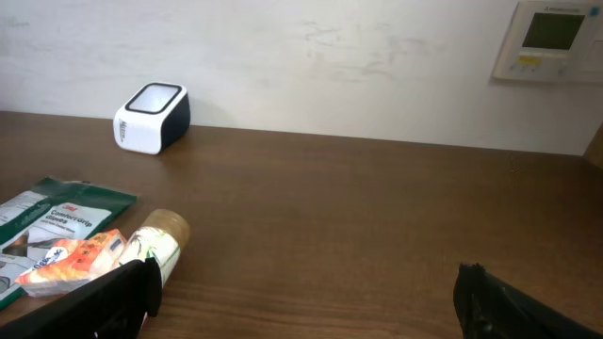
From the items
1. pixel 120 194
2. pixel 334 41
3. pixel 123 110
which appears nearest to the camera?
pixel 120 194

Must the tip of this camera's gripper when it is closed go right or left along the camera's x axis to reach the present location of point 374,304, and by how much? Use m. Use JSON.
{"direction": "right", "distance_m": 0.071}

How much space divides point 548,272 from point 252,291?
0.33m

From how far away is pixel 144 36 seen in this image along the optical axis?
55.4cm

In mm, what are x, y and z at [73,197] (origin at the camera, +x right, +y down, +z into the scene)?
(-279, 36, 375)

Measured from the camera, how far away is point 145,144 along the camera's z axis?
50.2 centimetres

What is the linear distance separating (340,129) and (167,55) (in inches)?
14.23

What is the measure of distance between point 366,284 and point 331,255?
4.9 centimetres

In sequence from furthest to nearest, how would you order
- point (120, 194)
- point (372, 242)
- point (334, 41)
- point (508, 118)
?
point (508, 118) > point (334, 41) > point (120, 194) > point (372, 242)

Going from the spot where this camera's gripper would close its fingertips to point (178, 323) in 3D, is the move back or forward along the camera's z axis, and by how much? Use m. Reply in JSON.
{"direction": "forward", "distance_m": 0.163}

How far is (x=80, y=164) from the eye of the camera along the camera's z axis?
0.47m

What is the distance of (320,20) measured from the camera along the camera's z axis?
0.53m

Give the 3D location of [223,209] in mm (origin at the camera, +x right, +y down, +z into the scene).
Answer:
(-97, 53, 397)

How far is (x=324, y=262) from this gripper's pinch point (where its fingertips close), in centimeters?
24.5

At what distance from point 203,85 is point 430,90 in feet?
1.42

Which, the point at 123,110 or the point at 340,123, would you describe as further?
the point at 340,123

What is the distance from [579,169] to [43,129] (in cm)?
101.7

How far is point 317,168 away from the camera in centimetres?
50.9

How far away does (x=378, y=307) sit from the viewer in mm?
284

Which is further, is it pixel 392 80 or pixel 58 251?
pixel 392 80

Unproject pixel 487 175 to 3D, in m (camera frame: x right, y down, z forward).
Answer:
(0.326, 0.012, 0.525)

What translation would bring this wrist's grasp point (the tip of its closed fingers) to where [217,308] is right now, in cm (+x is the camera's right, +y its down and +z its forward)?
(-7.3, 9.0, 17.8)

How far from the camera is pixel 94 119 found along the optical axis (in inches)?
24.78

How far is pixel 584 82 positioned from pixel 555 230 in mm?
333

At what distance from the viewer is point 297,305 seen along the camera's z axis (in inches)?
11.03

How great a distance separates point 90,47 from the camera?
1.868 feet

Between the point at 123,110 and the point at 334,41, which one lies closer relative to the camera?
the point at 123,110
